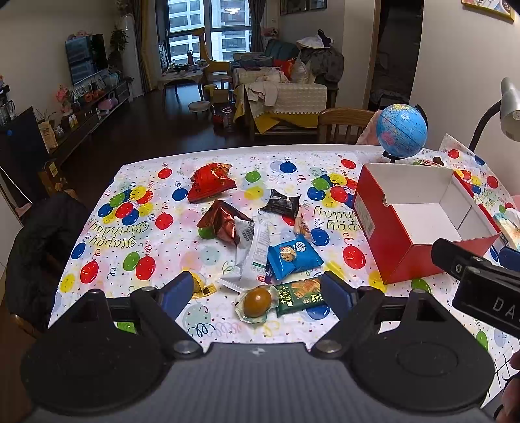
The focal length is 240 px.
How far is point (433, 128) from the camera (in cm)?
91.8
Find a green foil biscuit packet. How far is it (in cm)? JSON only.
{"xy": [298, 295], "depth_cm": 34.6}
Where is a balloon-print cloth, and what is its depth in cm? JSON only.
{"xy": [141, 235], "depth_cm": 44.4}
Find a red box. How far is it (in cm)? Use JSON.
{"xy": [405, 206], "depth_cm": 50.1}
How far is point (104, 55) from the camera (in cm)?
275.1
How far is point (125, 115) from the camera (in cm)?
305.4
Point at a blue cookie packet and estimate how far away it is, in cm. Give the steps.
Location: (293, 256)
Endpoints: (287, 241), (299, 271)
Size in pixels = √((299 - 287)² + (271 - 241)²) = 32 px
Actual size ≈ 5.2 cm
Distance = focal length × actual size / size in pixels = 240 × 5.2 / 32 = 39.0 cm
